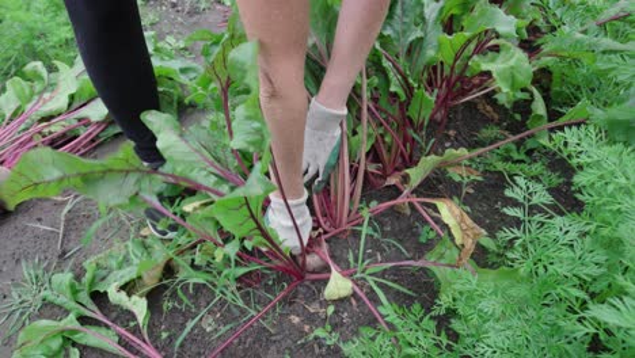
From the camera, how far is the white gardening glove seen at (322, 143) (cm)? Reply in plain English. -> The white gardening glove seen at (322, 143) appears at a camera distance of 107.1 centimeters.
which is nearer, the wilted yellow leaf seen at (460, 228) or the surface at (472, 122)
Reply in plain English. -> Between the surface at (472, 122) and the wilted yellow leaf seen at (460, 228), the nearer to the camera turns out to be the wilted yellow leaf seen at (460, 228).
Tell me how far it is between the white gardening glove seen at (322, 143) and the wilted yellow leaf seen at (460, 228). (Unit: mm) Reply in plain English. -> The distance separating the white gardening glove seen at (322, 143) and the wilted yellow leaf seen at (460, 228) is roughly 285 millimeters.
